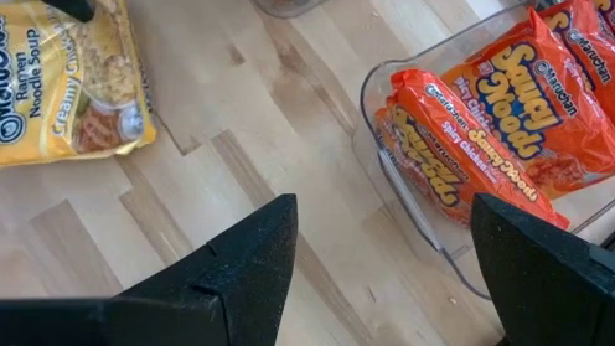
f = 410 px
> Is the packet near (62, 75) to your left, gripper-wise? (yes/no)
Yes
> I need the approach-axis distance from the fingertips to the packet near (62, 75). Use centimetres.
20.1
